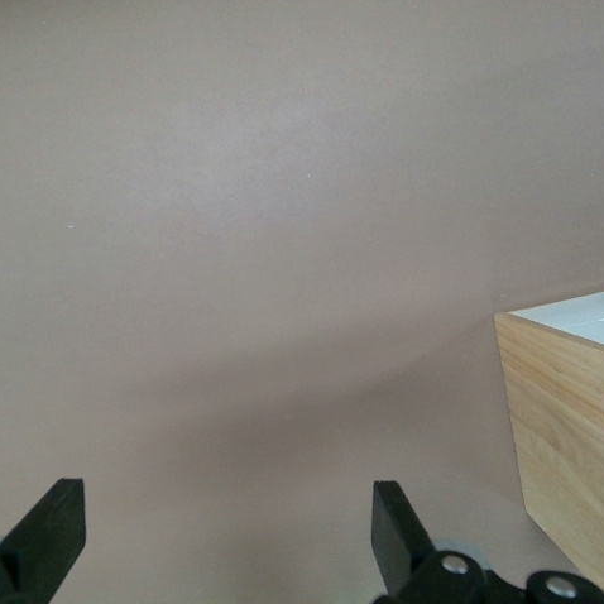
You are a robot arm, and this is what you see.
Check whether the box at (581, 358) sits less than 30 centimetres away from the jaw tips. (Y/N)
N

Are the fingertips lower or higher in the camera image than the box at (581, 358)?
lower

